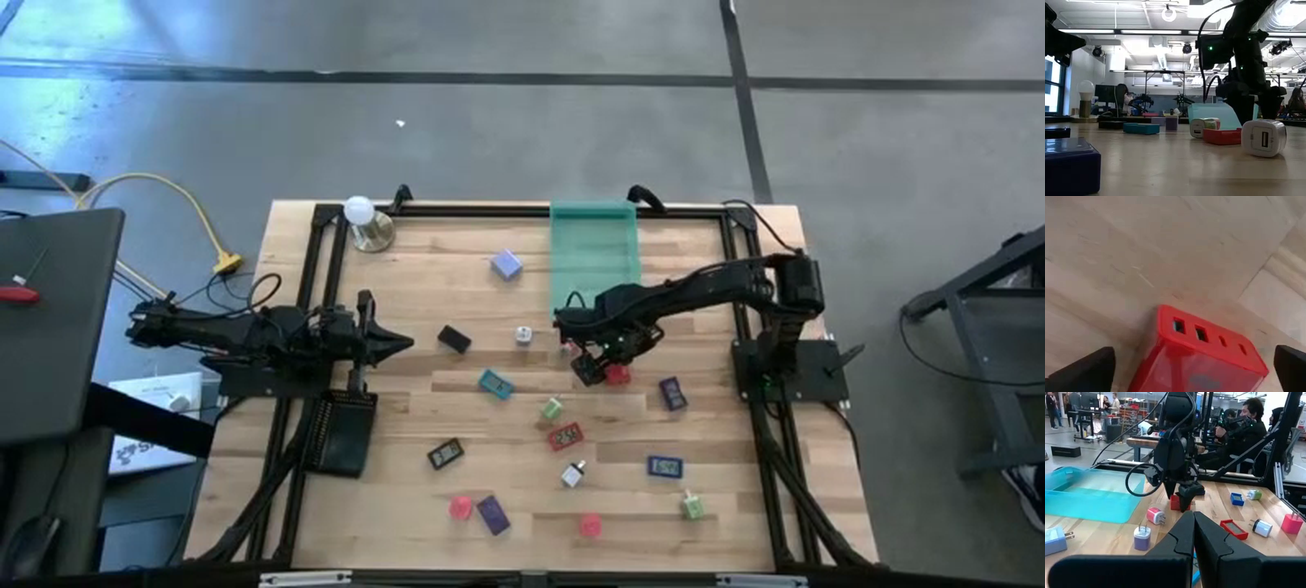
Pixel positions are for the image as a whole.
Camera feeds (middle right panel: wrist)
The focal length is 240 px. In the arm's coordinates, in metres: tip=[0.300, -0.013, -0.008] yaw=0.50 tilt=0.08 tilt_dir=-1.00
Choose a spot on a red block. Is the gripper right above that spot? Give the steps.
Red block: pixel (1191, 380)
Going straight down, the gripper lands at: (1200, 353)
Gap right in the image ≈ -0.006 m
Gap up in the image ≈ 0.004 m
Image right, in the arm's axes = (cos(yaw), sin(yaw)) = (cos(0.50), sin(0.50)) = (0.878, 0.479)
Image up, in the arm's axes = (-sin(yaw), cos(yaw)) = (-0.479, 0.878)
Move = gap right · image right + gap up · image up = -0.006 · (0.878, 0.479) + 0.004 · (-0.479, 0.878) = (-0.007, 0.001) m
Goal = tip + move = (0.300, -0.013) + (-0.007, 0.001) = (0.293, -0.012) m
Distance to move = √((-0.007)² + 0.001²) = 0.007 m
Lined up (within 0.02 m)? 0.007 < 0.02, so yes
